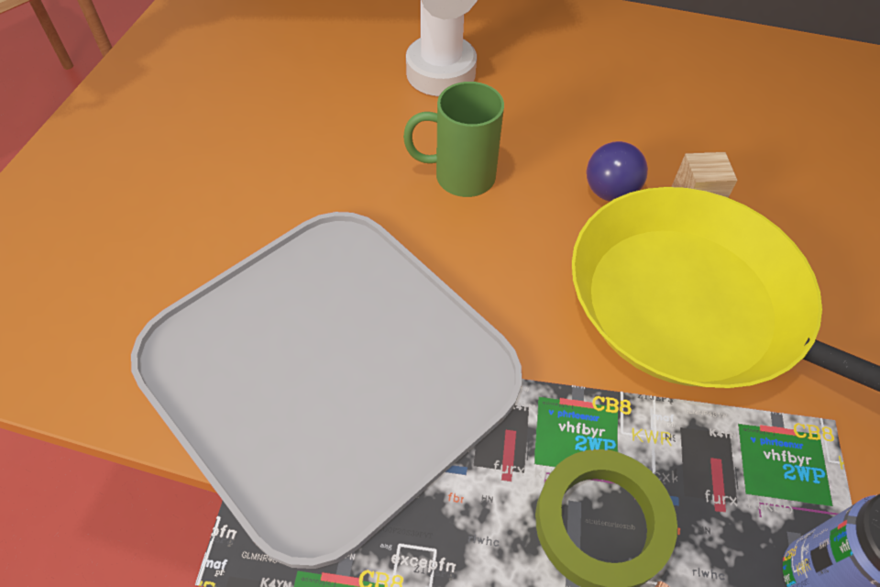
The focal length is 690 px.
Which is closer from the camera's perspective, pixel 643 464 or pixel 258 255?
pixel 643 464

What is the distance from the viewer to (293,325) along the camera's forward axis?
27.04 inches

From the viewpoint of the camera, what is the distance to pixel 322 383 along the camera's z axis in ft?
2.13

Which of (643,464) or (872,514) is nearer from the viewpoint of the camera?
(872,514)

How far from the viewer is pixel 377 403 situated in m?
0.64

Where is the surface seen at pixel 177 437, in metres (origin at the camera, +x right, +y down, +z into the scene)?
(-0.231, 0.127, 0.609)

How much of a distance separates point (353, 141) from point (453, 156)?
0.516 ft

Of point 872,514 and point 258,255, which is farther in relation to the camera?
point 258,255

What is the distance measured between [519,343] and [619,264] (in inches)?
5.81

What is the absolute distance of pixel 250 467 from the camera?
604 millimetres

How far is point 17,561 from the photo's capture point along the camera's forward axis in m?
1.21

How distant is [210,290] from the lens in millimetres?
706

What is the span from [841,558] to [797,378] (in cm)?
22.3

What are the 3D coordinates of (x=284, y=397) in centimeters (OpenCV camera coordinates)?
(-14.4, 9.7, 64.2)

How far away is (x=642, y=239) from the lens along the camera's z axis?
756mm

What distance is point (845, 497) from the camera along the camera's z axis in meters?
0.60

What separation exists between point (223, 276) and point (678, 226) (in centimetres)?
49.1
